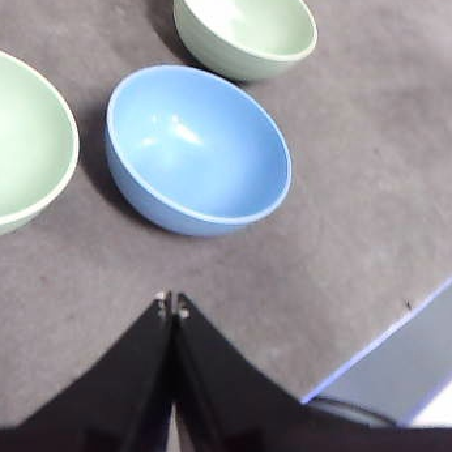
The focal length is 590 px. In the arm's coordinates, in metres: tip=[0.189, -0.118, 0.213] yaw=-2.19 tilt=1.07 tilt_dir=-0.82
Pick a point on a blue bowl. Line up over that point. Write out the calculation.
Blue bowl: at (197, 148)
Where the gripper would land: below the image
Error right in the image ≈ 0.094 m
Error up in the image ≈ 0.256 m
Image right, in the arm's axes = (cos(yaw), sin(yaw)) = (cos(-2.19), sin(-2.19)) = (-0.580, -0.814)
Image up, in the arm's axes = (-sin(yaw), cos(yaw)) = (0.814, -0.580)
Move = error right · image right + error up · image up = 0.094 · (-0.580, -0.814) + 0.256 · (0.814, -0.580) = (0.154, -0.225) m
New position = tip + move = (0.189, -0.118) + (0.154, -0.225) = (0.343, -0.343) m
Length of the move = √(0.154² + (-0.225)²) = 0.273 m
Lined up before moving (within 0.02 m)? 0.273 ≥ 0.02, so no
